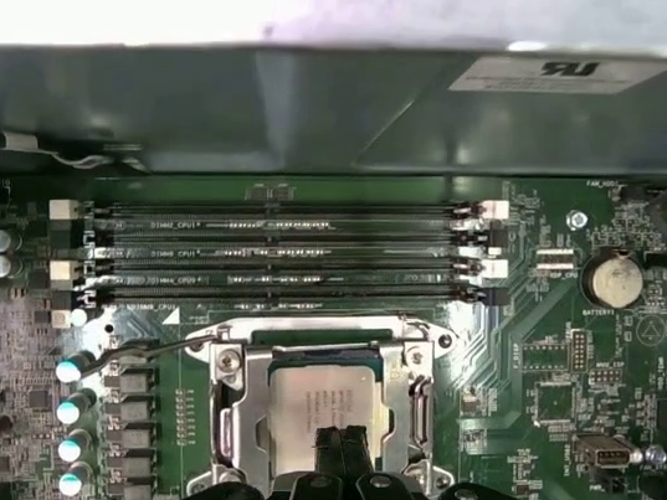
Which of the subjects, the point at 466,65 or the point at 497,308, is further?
the point at 497,308

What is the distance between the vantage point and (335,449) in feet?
0.46

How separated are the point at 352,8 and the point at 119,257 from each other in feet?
0.46

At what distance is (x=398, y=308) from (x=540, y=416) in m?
0.07

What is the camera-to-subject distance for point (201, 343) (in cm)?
18.1

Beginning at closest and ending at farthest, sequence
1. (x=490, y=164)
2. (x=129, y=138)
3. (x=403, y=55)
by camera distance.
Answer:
(x=403, y=55) → (x=129, y=138) → (x=490, y=164)

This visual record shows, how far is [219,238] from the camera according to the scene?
18.2 centimetres

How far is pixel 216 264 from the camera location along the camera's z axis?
18.2 cm

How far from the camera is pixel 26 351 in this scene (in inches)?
6.97

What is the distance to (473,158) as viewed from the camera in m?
0.16

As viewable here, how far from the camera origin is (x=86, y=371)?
17.7 cm

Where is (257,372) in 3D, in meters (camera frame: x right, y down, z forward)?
(-0.028, 0.045, 0.177)

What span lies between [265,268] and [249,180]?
0.03 m

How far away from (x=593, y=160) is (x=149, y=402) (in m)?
0.18

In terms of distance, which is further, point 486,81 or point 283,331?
point 283,331

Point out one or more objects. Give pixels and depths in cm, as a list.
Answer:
- socket (234, 415): 17.3 cm
- cpu (327, 396): 18.1 cm

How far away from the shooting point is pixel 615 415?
203mm

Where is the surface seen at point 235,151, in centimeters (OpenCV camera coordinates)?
(-3.0, -3.0, 14.9)
